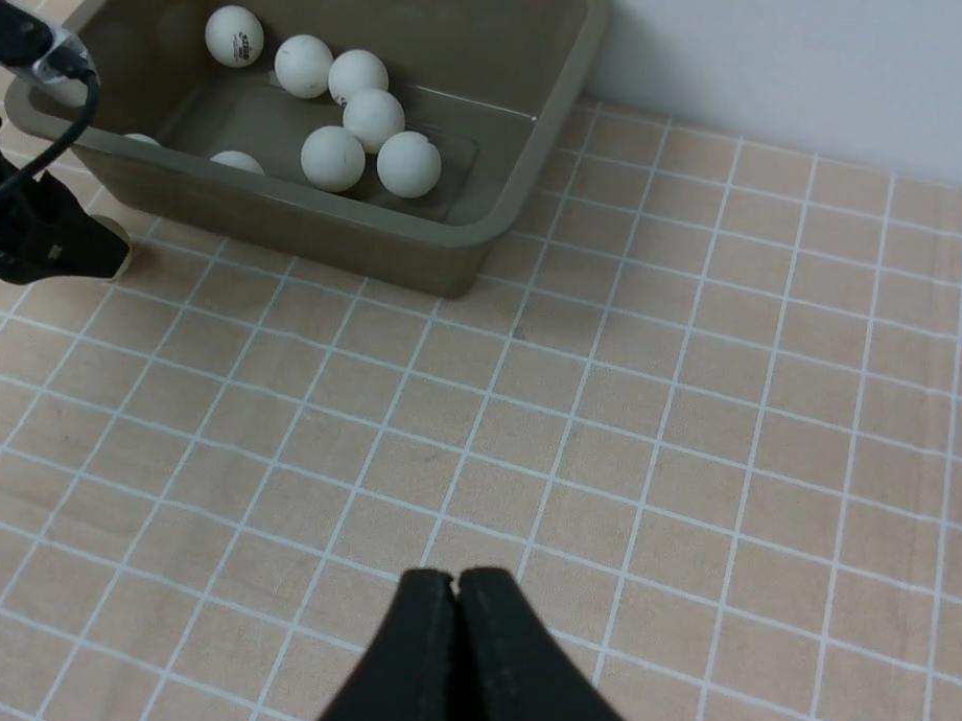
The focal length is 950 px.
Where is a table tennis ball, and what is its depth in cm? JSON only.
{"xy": [332, 149], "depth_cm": 58.2}
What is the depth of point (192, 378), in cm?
53.8
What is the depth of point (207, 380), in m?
0.537
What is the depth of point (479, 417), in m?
0.518
